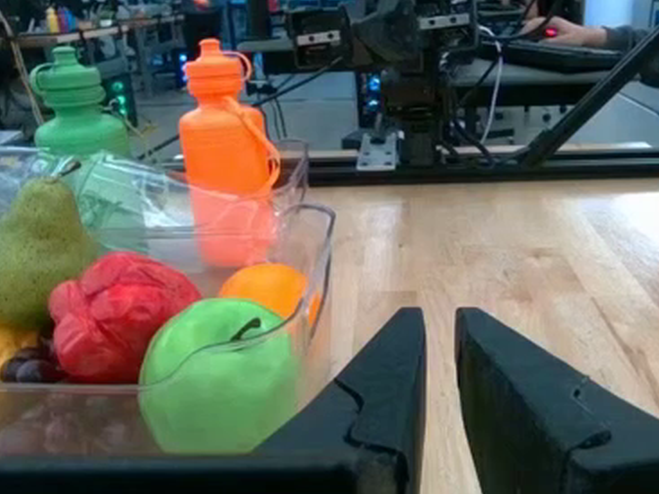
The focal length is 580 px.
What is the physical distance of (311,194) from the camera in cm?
75.1

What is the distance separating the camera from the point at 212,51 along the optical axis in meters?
0.508

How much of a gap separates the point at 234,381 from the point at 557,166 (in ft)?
1.979

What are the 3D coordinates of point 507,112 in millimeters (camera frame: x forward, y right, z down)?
(1161, 368, -278)

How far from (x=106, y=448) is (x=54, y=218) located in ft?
0.461

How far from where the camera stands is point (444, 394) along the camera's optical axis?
0.369 meters

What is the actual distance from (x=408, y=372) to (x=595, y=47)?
124.8 cm

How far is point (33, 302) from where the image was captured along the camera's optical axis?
35.5 centimetres

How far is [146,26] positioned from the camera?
5.020 m

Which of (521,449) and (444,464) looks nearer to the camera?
(521,449)

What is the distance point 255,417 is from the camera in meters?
0.275

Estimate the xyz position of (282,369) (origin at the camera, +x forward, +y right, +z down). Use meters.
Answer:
(0.283, -0.021, 0.058)

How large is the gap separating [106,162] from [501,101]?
88.6cm

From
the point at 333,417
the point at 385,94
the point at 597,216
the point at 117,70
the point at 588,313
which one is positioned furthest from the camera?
the point at 117,70

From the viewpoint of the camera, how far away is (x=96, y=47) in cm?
481.7

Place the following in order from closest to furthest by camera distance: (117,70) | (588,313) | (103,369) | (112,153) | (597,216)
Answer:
(103,369)
(588,313)
(112,153)
(597,216)
(117,70)

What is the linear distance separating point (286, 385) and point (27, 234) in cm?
18.5

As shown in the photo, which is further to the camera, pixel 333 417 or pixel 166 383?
pixel 166 383

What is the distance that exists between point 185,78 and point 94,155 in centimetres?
10.0

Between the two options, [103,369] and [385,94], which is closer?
[103,369]

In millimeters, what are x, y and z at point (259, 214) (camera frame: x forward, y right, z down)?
(470, -54, -26)

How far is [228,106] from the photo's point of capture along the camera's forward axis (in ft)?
1.658

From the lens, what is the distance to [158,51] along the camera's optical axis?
16.964 ft
